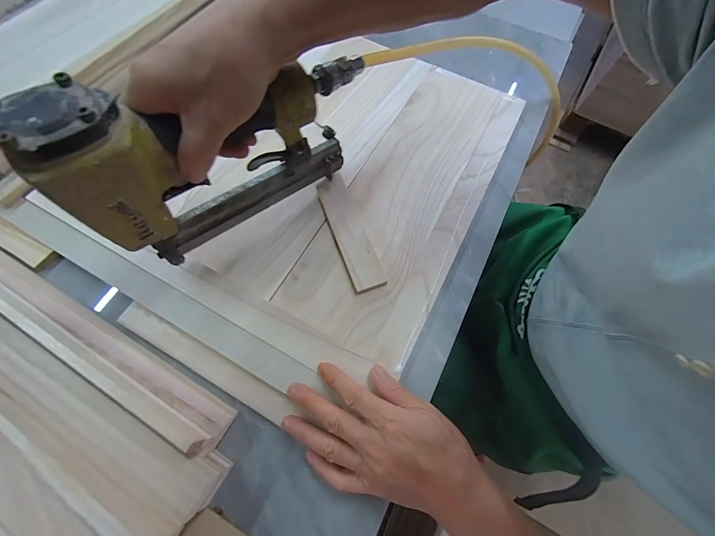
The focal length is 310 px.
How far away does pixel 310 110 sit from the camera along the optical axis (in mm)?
250

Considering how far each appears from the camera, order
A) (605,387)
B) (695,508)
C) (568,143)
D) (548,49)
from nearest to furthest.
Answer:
(695,508) < (605,387) < (548,49) < (568,143)

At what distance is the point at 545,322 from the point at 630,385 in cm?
9.1

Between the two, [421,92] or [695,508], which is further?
[421,92]

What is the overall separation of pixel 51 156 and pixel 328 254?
226mm

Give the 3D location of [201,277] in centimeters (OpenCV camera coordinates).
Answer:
(-16.3, 1.0, 31.9)

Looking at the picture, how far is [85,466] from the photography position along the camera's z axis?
0.220 meters

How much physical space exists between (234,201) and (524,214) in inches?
15.78

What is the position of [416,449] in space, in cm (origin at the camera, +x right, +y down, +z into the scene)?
(4.5, 13.8, 23.1)

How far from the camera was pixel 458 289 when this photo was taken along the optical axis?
34.0 centimetres

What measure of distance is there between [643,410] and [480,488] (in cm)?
13.5

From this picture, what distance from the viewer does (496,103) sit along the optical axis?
443 mm

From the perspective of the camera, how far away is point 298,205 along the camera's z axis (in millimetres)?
368

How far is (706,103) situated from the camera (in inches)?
6.92

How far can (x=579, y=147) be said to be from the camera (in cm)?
127.6

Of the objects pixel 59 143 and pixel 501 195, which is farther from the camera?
pixel 501 195

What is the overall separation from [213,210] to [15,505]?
245 mm

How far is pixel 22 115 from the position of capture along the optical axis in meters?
0.158

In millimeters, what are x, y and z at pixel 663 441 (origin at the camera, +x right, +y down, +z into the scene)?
(216, 123, 216)

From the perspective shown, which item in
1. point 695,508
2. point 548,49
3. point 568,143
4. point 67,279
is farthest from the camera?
point 568,143

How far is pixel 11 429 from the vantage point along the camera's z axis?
220 mm

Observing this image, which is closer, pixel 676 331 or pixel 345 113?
pixel 676 331

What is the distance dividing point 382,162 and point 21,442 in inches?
16.47
